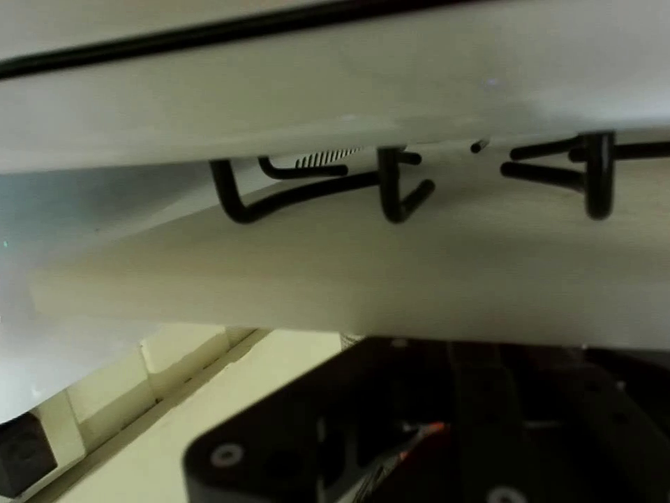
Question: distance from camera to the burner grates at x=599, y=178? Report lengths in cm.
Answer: 12.7 cm.

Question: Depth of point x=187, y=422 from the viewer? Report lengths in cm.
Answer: 37.2 cm.

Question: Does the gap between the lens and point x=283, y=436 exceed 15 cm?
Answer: No.

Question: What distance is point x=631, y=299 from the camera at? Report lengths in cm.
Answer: 9.4 cm.

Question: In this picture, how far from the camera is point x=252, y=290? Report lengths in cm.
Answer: 12.4 cm.

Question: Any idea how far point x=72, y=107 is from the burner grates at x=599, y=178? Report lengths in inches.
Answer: 5.5 in.

